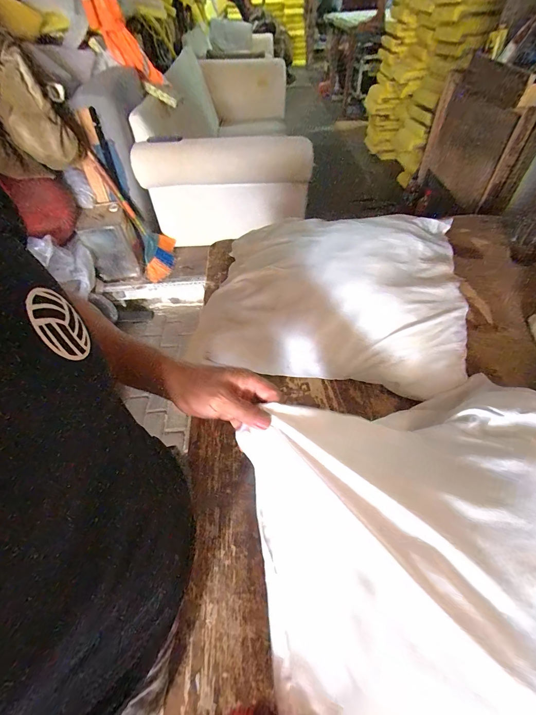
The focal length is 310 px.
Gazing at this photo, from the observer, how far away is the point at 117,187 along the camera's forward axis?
62.86 inches

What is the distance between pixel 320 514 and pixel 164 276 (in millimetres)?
1715

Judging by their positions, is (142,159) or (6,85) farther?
(142,159)

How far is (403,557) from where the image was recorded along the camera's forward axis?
0.32 m

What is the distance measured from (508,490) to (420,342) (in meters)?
0.30

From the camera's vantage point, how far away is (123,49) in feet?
5.12

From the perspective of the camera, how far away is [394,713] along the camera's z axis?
27.6cm

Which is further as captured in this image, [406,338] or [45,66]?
[45,66]

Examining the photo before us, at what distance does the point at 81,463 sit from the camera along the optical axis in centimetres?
38.7

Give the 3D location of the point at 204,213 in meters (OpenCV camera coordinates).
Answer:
(-0.374, -0.846, 1.825)

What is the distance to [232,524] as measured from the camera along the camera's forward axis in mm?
541

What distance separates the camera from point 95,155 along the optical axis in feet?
4.93

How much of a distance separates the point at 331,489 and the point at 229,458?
1.033 feet

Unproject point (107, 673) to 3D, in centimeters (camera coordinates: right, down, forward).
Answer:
(-15.9, 31.2, 30.7)

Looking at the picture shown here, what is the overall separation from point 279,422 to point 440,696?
0.934 ft

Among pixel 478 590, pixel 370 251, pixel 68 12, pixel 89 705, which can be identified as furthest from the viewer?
pixel 68 12

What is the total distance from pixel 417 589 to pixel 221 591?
1.018 ft

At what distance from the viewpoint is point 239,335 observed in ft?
2.29

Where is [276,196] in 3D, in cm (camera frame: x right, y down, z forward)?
(4.4, -84.4, 162.3)

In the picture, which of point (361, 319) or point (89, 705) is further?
point (361, 319)

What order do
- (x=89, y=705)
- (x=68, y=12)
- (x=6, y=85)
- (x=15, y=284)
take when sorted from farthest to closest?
(x=68, y=12) → (x=6, y=85) → (x=15, y=284) → (x=89, y=705)

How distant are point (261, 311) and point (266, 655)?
0.58 metres

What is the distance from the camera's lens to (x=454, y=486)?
1.344 feet
